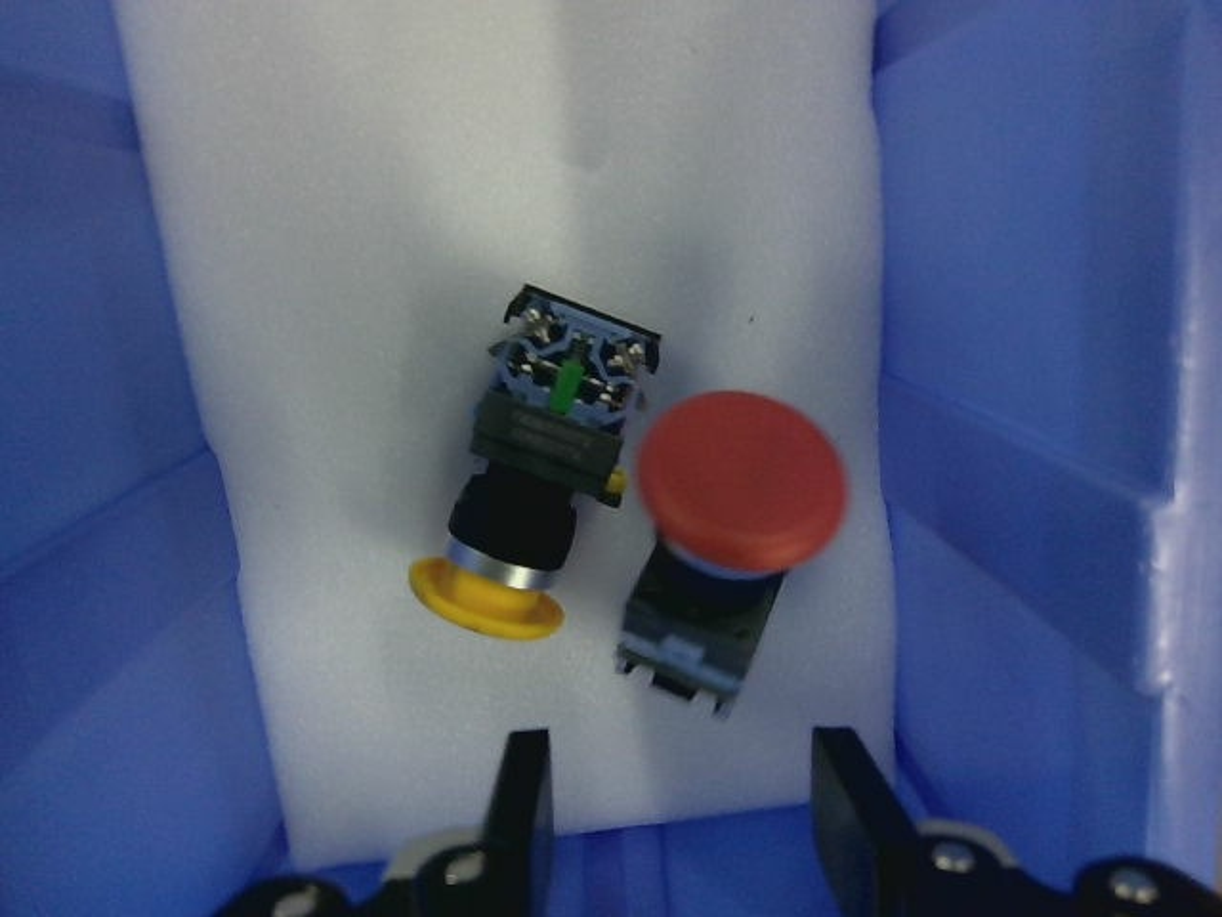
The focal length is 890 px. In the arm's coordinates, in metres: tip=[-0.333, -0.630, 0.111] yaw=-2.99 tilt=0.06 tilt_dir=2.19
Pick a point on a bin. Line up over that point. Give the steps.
Bin: pixel (1051, 132)
Spot straight below the gripper: (661, 679)
Error right in the picture ≈ 0.065 m
Error up in the picture ≈ 0.112 m
Picture right, in the arm's axes = (cos(yaw), sin(yaw)) = (cos(-2.99), sin(-2.99)) = (-0.989, -0.151)
Picture up, in the arm's axes = (-sin(yaw), cos(yaw)) = (0.151, -0.989)
Move = error right * picture right + error up * picture up = 0.065 * (-0.989, -0.151) + 0.112 * (0.151, -0.989) = (-0.047, -0.121) m
Target = tip + move = (-0.333, -0.630) + (-0.047, -0.121) = (-0.380, -0.751) m
Distance to move = sqrt((-0.047)^2 + (-0.121)^2) = 0.130 m
Lined up already (within 0.02 m)? 0.130 >= 0.02, so no
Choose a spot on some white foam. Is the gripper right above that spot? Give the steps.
White foam: pixel (375, 163)
Spot straight below the gripper: (661, 679)
Error right in the picture ≈ -0.065 m
Error up in the picture ≈ 0.119 m
Picture right, in the arm's axes = (cos(yaw), sin(yaw)) = (cos(-2.99), sin(-2.99)) = (-0.989, -0.151)
Picture up, in the arm's axes = (-sin(yaw), cos(yaw)) = (0.151, -0.989)
Move = error right * picture right + error up * picture up = -0.065 * (-0.989, -0.151) + 0.119 * (0.151, -0.989) = (0.082, -0.108) m
Target = tip + move = (-0.333, -0.630) + (0.082, -0.108) = (-0.251, -0.738) m
Distance to move = sqrt(0.082^2 + (-0.108)^2) = 0.136 m
Lined up (within 0.02 m)? 0.136 >= 0.02, so no
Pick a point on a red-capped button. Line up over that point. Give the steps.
Red-capped button: pixel (745, 488)
Spot straight below the gripper: (661, 679)
Error right in the picture ≈ 0.018 m
Error up in the picture ≈ 0.046 m
Picture right, in the arm's axes = (cos(yaw), sin(yaw)) = (cos(-2.99), sin(-2.99)) = (-0.989, -0.151)
Picture up, in the arm's axes = (-sin(yaw), cos(yaw)) = (0.151, -0.989)
Move = error right * picture right + error up * picture up = 0.018 * (-0.989, -0.151) + 0.046 * (0.151, -0.989) = (-0.011, -0.048) m
Target = tip + move = (-0.333, -0.630) + (-0.011, -0.048) = (-0.344, -0.678) m
Distance to move = sqrt((-0.011)^2 + (-0.048)^2) = 0.049 m
Lined up already (within 0.02 m)? 0.049 >= 0.02, so no
